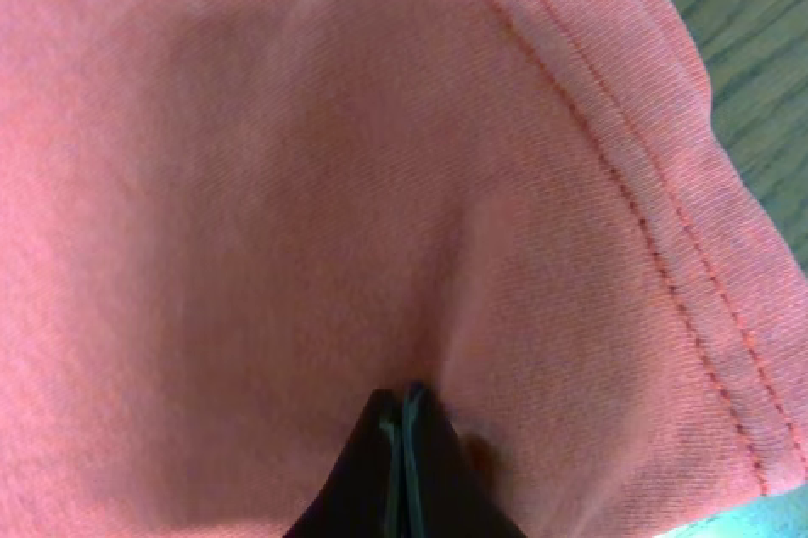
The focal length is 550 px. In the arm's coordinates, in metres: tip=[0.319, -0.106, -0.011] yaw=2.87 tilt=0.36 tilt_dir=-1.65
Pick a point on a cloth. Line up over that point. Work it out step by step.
Cloth: at (289, 167)
Going straight down, the gripper lands at: (398, 431)
Error right in the picture ≈ -0.020 m
Error up in the picture ≈ 0.045 m
Picture right, in the arm's axes = (cos(yaw), sin(yaw)) = (cos(2.87), sin(2.87)) = (-0.963, 0.268)
Picture up, in the arm's axes = (-sin(yaw), cos(yaw)) = (-0.268, -0.963)
Move = error right · picture right + error up · picture up = -0.020 · (-0.963, 0.268) + 0.045 · (-0.268, -0.963) = (0.007, -0.049) m
Goal = tip + move = (0.319, -0.106) + (0.007, -0.049) = (0.326, -0.155) m
Length of the move = √(0.007² + (-0.049)²) = 0.049 m
Lined up before moving (within 0.02 m)? 0.049 ≥ 0.02, so no
